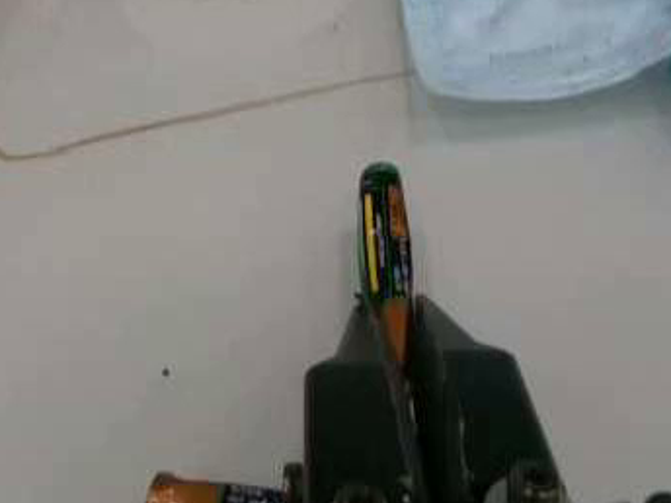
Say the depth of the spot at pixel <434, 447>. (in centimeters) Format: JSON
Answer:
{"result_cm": 10.2}
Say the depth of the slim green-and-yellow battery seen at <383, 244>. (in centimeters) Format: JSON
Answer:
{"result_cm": 13.7}
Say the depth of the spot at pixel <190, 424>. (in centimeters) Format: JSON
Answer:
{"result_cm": 12.3}
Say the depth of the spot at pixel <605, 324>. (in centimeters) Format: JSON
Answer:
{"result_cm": 13.3}
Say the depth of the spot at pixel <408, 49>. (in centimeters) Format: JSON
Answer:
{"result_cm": 18.8}
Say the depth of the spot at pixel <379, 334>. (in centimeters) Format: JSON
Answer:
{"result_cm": 12.1}
